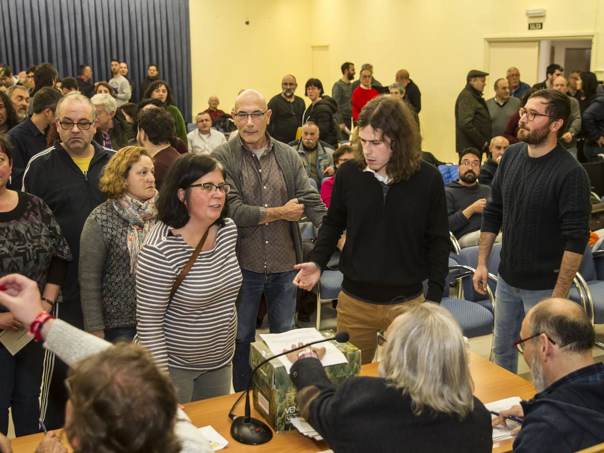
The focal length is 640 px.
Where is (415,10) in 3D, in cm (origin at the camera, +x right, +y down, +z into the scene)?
(198, -377, 1121)

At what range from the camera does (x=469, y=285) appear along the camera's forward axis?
4223 millimetres

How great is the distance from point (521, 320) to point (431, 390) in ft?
6.05

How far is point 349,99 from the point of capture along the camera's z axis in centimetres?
1060

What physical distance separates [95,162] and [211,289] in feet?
3.70

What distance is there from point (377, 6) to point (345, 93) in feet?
8.00

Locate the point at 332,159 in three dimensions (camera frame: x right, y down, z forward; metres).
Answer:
(0.30, -0.64, 6.22)

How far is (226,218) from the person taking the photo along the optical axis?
2.52 metres

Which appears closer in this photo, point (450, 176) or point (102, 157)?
point (102, 157)

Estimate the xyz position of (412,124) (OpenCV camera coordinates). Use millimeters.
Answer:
(443, -409, 2577)

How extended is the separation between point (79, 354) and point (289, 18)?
13090 mm

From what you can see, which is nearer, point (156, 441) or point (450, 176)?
point (156, 441)

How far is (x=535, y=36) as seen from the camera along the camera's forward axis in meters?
9.51

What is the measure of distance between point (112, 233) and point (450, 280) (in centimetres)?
229

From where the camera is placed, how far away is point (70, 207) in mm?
2957

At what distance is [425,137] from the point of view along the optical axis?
11.3 m

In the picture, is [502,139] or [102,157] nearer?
[102,157]

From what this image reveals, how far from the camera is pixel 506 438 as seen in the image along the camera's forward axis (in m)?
2.11

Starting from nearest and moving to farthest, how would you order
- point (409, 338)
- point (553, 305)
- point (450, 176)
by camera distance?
point (409, 338) < point (553, 305) < point (450, 176)

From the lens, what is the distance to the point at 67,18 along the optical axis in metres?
11.8

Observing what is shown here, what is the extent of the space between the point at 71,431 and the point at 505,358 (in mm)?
2484

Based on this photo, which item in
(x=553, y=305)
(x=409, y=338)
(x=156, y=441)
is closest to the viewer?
(x=156, y=441)

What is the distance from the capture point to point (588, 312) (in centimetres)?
382
